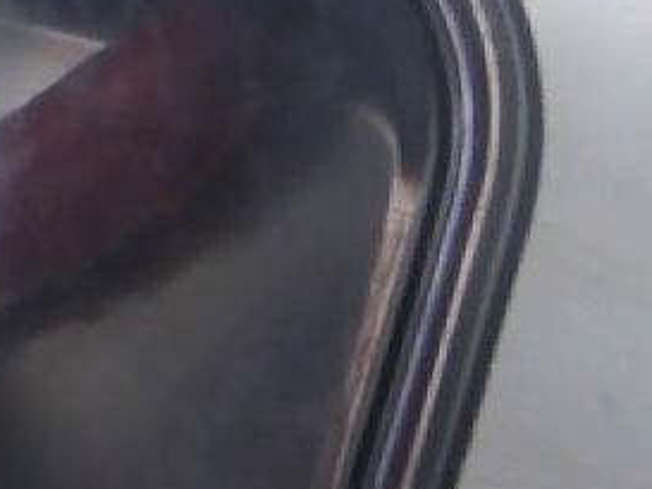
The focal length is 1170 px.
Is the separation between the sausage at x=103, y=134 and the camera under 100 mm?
No
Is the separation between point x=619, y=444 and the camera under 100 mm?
No
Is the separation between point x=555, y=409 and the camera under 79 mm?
No
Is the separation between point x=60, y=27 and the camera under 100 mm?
No
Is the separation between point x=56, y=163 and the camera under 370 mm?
Yes
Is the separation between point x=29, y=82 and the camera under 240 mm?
Yes
